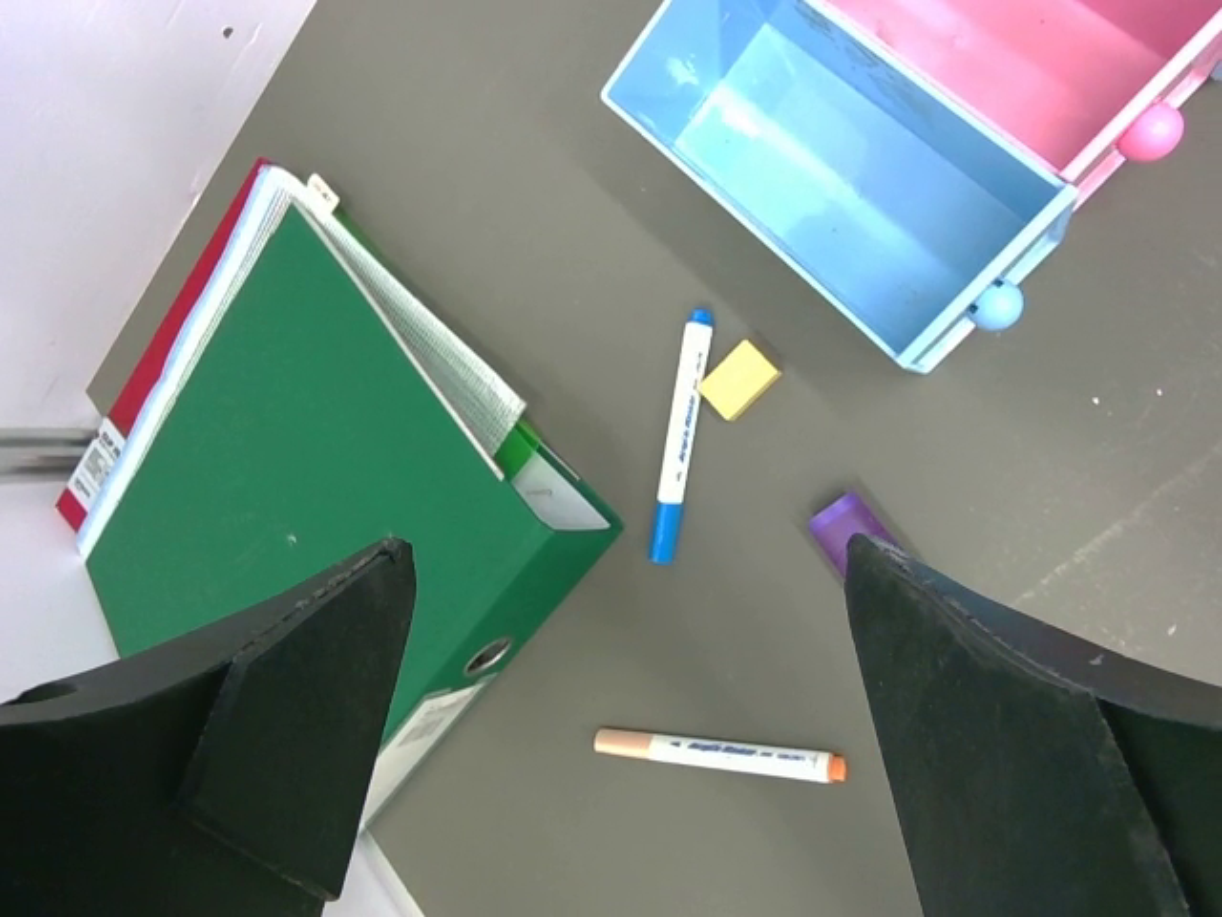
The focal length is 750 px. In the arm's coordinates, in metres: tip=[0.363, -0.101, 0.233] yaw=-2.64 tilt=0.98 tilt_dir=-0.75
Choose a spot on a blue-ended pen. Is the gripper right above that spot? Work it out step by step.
Blue-ended pen: at (676, 436)
Going straight down, the gripper lands at: (822, 519)
Gap right in the image ~ -0.069 m
Gap up in the image ~ 0.039 m
Image right, in the arm's axes = (cos(yaw), sin(yaw)) = (cos(-2.64), sin(-2.64)) = (-0.877, -0.481)
Image up, in the arm's axes = (-sin(yaw), cos(yaw)) = (0.481, -0.877)
Move = gap right * image right + gap up * image up = -0.069 * (-0.877, -0.481) + 0.039 * (0.481, -0.877) = (0.079, -0.001) m
Goal = tip + move = (0.363, -0.101) + (0.079, -0.001) = (0.442, -0.102) m
Distance to move = sqrt(0.079**2 + (-0.001)**2) = 0.079 m
Lined up (within 0.02 m)? 0.079 >= 0.02, so no
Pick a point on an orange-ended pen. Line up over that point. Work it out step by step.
Orange-ended pen: at (718, 753)
Going straight down, the gripper lands at: (822, 519)
Gap right in the image ~ -0.053 m
Gap up in the image ~ -0.113 m
Image right, in the arm's axes = (cos(yaw), sin(yaw)) = (cos(-2.64), sin(-2.64)) = (-0.877, -0.481)
Image up, in the arm's axes = (-sin(yaw), cos(yaw)) = (0.481, -0.877)
Move = gap right * image right + gap up * image up = -0.053 * (-0.877, -0.481) + (-0.113) * (0.481, -0.877) = (-0.008, 0.125) m
Goal = tip + move = (0.363, -0.101) + (-0.008, 0.125) = (0.355, 0.024) m
Distance to move = sqrt((-0.008)**2 + 0.125**2) = 0.125 m
Lined up before moving (within 0.02 m)? 0.125 >= 0.02, so no
